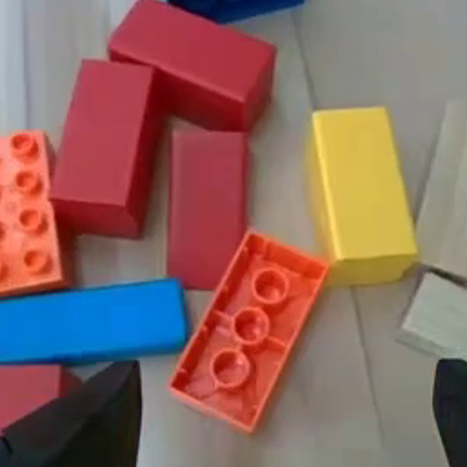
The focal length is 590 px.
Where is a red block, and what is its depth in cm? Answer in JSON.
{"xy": [213, 62], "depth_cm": 22.5}
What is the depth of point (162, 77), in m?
0.23
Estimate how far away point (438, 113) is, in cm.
25.3
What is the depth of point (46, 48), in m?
0.26
